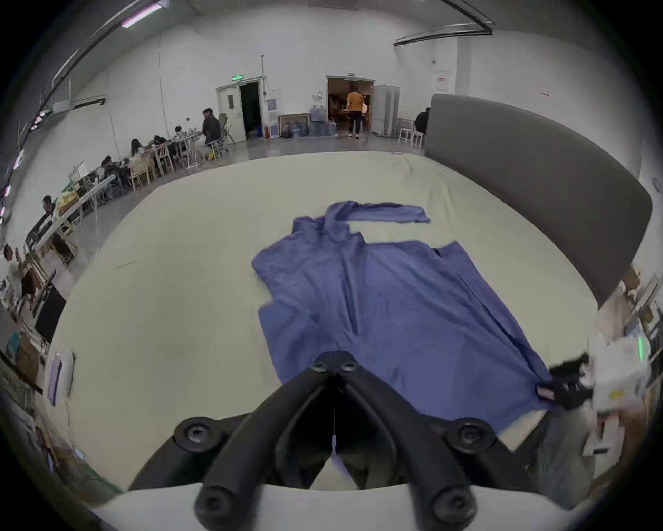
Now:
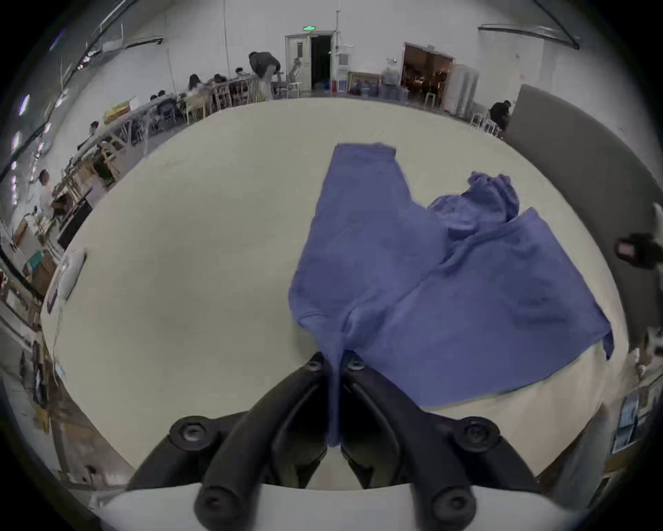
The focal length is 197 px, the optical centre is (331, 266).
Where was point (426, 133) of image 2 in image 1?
[338, 185]
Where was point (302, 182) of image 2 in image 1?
[222, 286]
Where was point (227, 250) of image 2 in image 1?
[180, 357]
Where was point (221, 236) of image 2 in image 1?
[174, 345]
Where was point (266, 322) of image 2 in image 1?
[215, 405]
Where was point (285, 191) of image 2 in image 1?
[211, 298]
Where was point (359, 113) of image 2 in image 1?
[277, 178]
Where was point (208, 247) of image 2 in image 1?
[167, 355]
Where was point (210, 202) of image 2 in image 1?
[160, 313]
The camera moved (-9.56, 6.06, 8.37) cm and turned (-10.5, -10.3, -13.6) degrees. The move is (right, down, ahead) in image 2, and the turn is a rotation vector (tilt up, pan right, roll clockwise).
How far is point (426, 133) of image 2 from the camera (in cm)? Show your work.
Same point in image 1: (338, 185)
Lens distortion: too large to triangulate
Depth by eye ≈ 51.0 cm
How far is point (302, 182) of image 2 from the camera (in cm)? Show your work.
Same point in image 1: (222, 286)
Lens distortion: too large to triangulate
Depth by eye ≈ 28.5 cm
